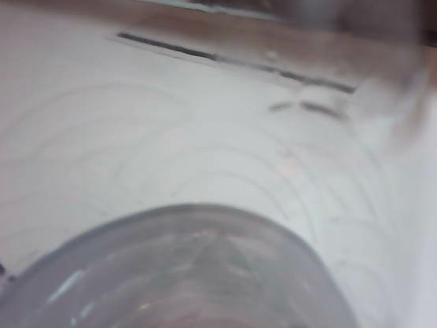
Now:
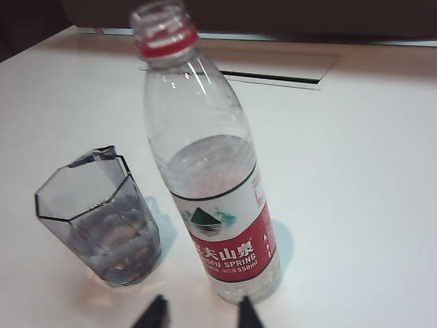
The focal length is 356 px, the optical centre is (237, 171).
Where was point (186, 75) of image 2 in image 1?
out of view
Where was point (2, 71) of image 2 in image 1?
out of view
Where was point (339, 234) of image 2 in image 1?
out of view
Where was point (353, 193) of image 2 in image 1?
out of view
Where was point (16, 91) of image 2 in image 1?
out of view
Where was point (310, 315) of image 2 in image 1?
out of view
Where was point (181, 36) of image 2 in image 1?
out of view
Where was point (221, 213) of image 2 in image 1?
out of view
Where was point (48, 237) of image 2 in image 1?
out of view
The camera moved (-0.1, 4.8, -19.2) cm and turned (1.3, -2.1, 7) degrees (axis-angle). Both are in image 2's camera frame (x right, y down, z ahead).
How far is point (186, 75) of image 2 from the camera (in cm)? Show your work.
Match in image 1: out of view, so can't triangulate
Estimated depth ≈ 18.2 cm
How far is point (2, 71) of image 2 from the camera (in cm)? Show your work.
Match in image 1: out of view, so can't triangulate
Estimated depth ≈ 92.0 cm
